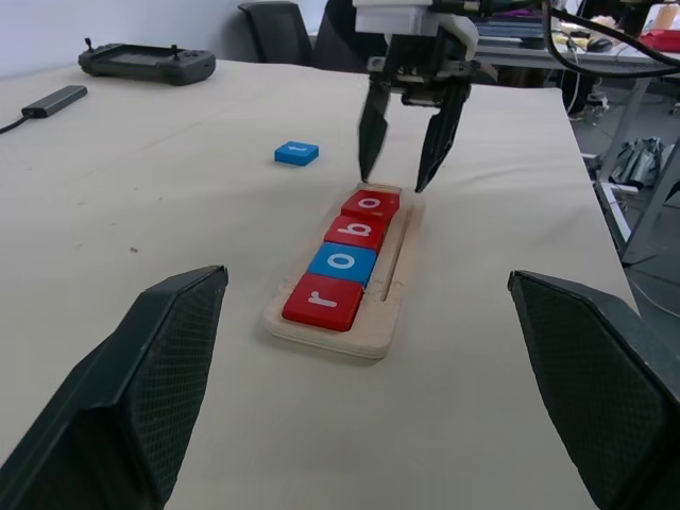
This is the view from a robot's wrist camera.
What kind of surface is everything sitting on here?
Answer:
A pale cream tabletop
How far from the camera would you say the point at (538, 326) is? Give it in centimetres. Just the number.
Answer:
9.0
Find the depth of the cream table @ (159, 213). Give it in centimetres. Just the number.
Answer:
29.4
What's the straight distance from the loose blue block @ (295, 152) over to the point at (315, 198)? Give it in centimetres. Just the number.
Answer:
7.8
Let me know the depth of the letter blocks @ (344, 261). Give it in centimetres. Just the number.
Answer:
23.6
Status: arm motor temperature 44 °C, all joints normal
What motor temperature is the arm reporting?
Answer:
44 °C
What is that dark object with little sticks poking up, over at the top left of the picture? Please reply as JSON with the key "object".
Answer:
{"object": "handheld controller"}
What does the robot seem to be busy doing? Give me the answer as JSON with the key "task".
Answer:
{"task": "placing letter tiles in a wooden tray to spell a word"}
